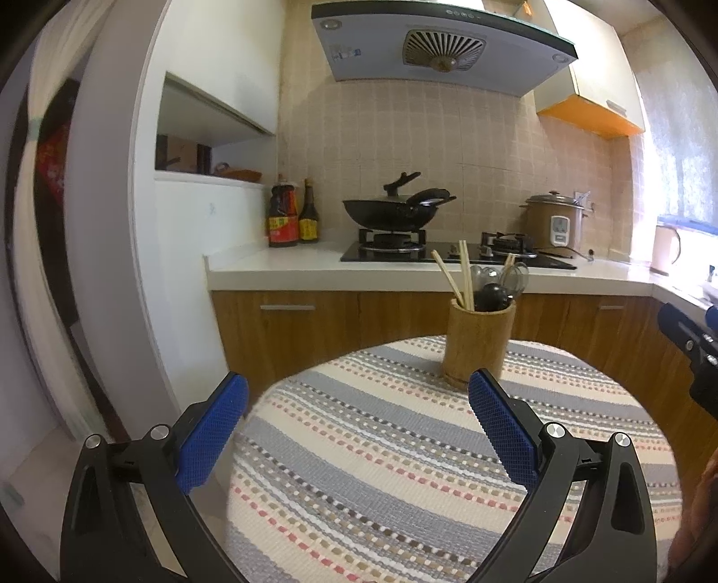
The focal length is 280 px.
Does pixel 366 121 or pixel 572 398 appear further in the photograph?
pixel 366 121

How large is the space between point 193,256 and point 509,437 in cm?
70.5

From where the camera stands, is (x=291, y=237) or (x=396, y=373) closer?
(x=396, y=373)

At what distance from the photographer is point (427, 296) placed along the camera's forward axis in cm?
64.0

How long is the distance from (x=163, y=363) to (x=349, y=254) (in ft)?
1.85

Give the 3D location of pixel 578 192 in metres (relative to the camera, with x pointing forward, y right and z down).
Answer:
(1.020, 1.141, -0.544)

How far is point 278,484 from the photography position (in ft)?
0.75

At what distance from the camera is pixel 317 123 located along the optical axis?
1.04 m

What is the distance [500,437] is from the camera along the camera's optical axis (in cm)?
7.8

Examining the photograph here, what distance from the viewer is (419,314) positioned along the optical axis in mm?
656

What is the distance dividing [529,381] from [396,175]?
38.99 inches

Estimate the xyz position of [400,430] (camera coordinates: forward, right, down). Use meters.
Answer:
(0.304, 0.050, 0.160)

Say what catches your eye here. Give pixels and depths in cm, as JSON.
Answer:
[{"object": "striped cloth", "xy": [404, 467], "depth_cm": 25.1}, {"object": "bamboo utensil holder", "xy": [478, 343], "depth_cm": 33.5}, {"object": "white wall", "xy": [135, 269], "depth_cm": 39.2}, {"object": "kitchen counter", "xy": [314, 269], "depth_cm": 63.1}, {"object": "black wok", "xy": [395, 213], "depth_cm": 77.0}]

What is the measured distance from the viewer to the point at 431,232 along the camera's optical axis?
1159 mm

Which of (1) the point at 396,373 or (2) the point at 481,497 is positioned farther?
(1) the point at 396,373

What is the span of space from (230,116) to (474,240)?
1117mm

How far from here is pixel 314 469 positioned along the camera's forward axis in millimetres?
250

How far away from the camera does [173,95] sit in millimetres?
455
